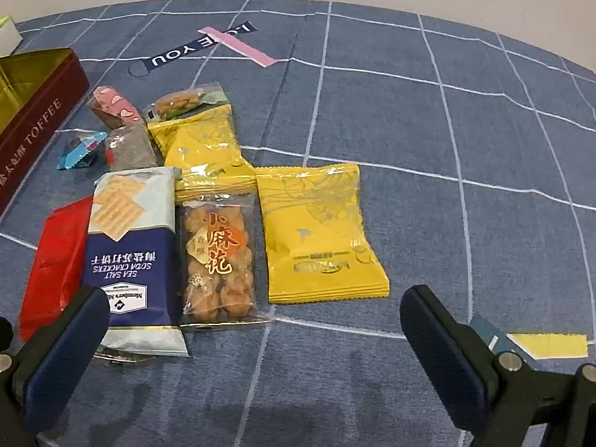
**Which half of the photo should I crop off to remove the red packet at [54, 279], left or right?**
left

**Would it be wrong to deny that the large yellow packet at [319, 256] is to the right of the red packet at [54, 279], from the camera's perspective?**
yes

